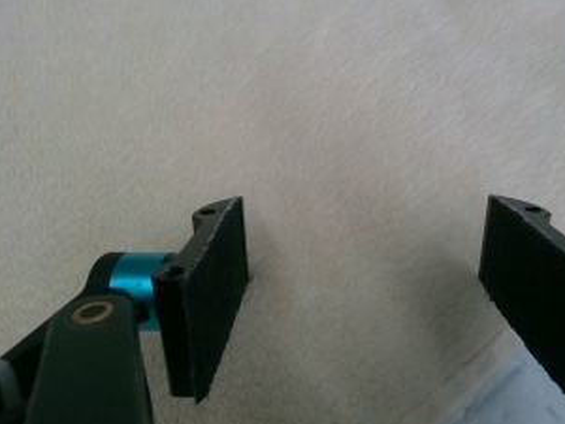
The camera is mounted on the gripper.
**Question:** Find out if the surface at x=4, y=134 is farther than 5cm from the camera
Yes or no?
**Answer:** Yes.

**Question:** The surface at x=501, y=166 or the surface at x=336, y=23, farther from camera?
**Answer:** surface at x=336, y=23

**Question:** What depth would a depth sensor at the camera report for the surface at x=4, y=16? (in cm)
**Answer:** 15

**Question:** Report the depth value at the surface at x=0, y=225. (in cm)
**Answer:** 12

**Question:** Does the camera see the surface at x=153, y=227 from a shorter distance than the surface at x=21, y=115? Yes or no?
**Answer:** Yes.

